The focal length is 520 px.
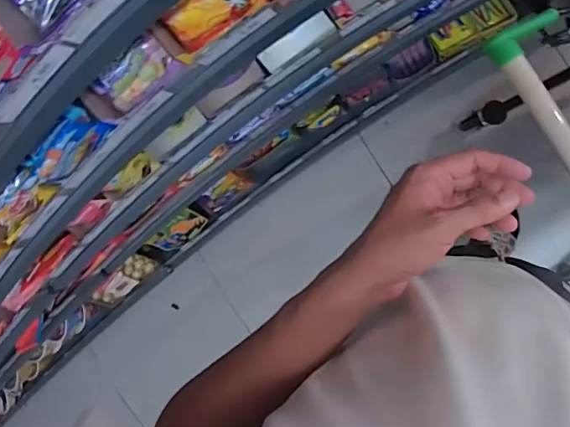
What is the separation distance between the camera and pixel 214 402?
1.175 ft

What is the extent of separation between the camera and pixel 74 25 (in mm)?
401

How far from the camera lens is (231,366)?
367 mm

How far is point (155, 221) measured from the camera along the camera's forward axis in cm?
115.2

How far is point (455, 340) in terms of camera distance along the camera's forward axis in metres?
0.30

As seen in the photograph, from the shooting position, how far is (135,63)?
0.62 meters

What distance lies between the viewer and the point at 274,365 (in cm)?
34.8

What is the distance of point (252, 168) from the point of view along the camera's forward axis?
1.29 metres

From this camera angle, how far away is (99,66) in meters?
0.47
